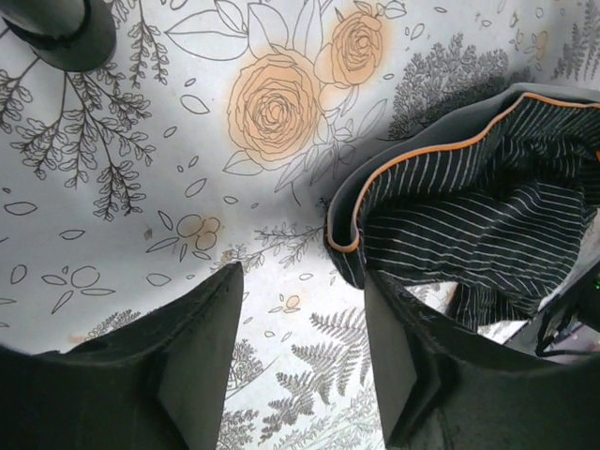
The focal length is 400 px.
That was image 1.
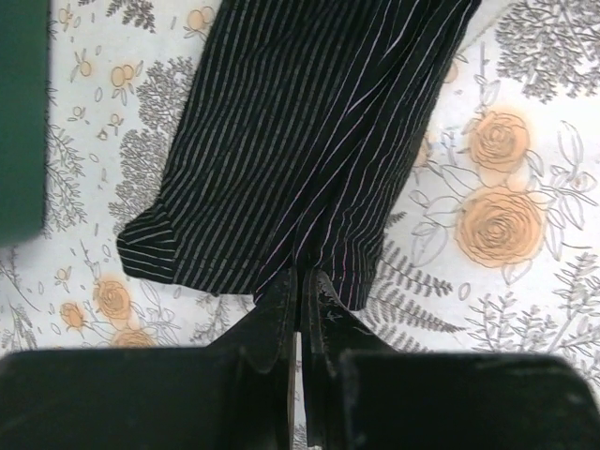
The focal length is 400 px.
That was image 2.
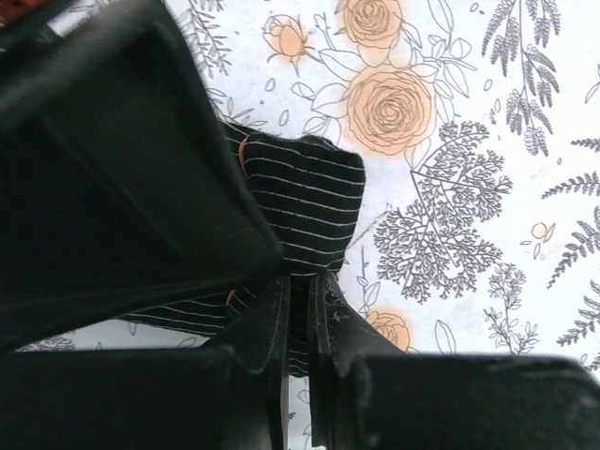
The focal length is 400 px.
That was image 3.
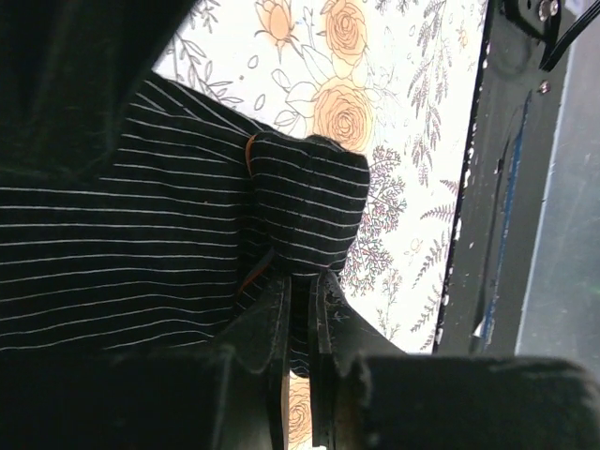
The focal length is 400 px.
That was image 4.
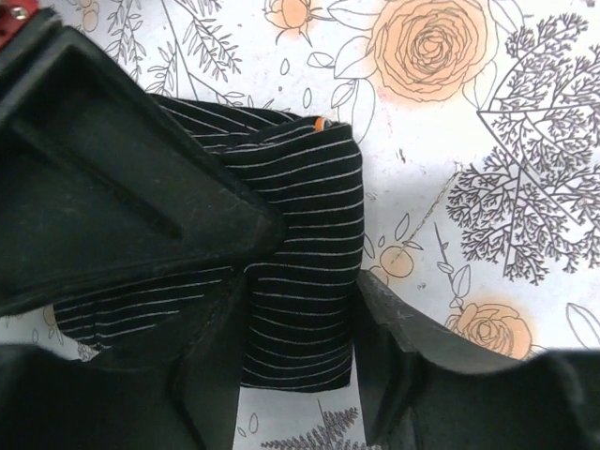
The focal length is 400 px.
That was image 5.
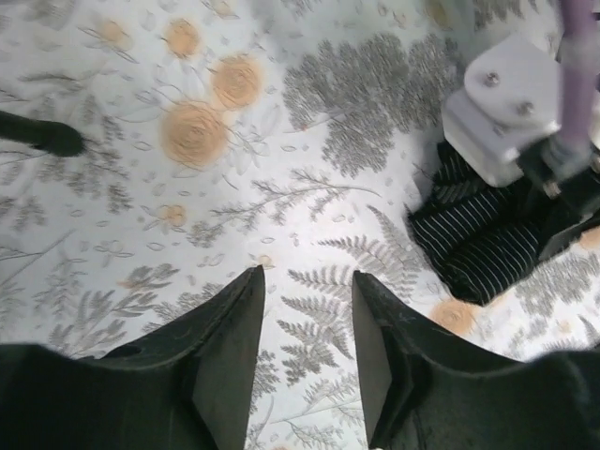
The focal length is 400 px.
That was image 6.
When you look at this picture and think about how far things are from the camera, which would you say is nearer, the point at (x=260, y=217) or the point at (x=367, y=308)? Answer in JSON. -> {"value": "point at (x=367, y=308)"}
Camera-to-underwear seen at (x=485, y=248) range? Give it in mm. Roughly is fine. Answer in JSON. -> {"value_mm": 278}
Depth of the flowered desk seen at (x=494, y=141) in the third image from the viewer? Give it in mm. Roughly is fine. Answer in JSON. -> {"value_mm": 182}
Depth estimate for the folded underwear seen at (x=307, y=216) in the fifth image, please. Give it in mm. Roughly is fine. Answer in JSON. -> {"value_mm": 125}
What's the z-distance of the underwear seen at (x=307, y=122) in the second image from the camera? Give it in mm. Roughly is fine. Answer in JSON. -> {"value_mm": 207}
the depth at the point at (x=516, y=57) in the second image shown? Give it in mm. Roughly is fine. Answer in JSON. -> {"value_mm": 180}
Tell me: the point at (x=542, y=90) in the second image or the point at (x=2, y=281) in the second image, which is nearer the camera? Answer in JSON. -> {"value": "point at (x=542, y=90) in the second image"}
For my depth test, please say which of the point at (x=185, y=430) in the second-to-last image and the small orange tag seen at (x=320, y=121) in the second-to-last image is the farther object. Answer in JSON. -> {"value": "small orange tag seen at (x=320, y=121) in the second-to-last image"}
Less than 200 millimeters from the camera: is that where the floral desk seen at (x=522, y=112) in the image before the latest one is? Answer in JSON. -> {"value": true}
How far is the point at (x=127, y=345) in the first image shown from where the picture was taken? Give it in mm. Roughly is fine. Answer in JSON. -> {"value_mm": 76}
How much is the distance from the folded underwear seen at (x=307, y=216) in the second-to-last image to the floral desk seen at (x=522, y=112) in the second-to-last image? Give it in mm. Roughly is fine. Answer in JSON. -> {"value_mm": 80}
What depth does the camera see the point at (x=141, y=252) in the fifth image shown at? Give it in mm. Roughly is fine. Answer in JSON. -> {"value_mm": 108}
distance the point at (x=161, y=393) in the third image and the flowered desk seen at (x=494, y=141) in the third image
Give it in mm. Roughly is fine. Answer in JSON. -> {"value_mm": 188}
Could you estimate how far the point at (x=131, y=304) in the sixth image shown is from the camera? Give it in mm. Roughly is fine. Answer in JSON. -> {"value_mm": 265}
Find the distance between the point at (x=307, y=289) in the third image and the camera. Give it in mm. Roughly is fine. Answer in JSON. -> {"value_mm": 128}
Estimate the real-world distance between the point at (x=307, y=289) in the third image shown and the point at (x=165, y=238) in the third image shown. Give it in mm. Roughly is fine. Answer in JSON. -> {"value_mm": 52}
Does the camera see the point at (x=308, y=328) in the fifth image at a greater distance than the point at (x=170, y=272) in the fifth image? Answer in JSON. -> {"value": true}
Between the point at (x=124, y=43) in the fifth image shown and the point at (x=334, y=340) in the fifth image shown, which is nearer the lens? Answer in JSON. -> {"value": "point at (x=334, y=340) in the fifth image shown"}
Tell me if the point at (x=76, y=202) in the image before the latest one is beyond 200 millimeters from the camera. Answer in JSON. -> {"value": false}
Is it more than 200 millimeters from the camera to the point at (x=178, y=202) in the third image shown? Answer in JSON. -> {"value": false}
